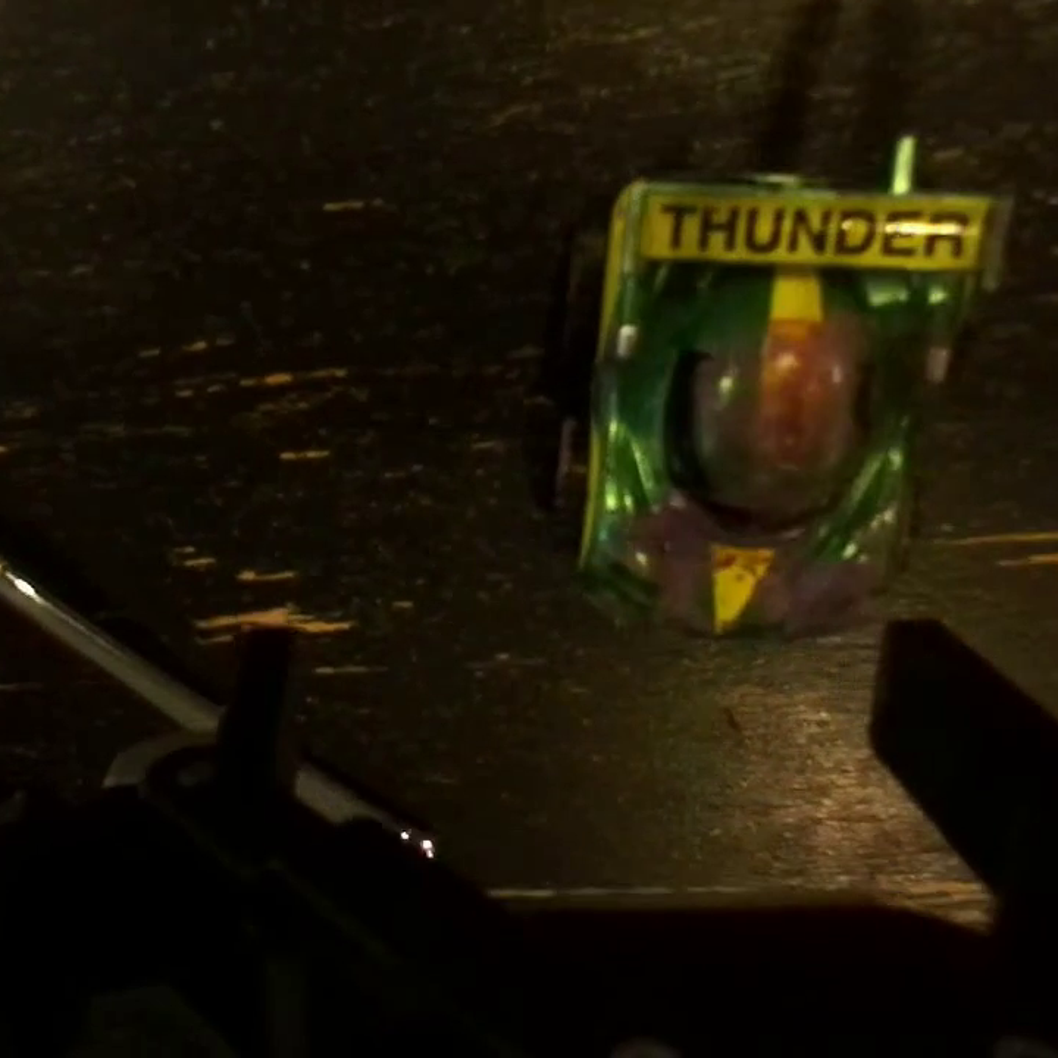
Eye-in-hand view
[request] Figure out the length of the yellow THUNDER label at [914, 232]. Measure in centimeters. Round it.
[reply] 5
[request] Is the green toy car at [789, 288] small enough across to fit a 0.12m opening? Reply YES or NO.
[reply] YES
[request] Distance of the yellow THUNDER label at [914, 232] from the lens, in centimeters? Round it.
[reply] 15
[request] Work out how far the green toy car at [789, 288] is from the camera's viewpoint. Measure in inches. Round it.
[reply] 6
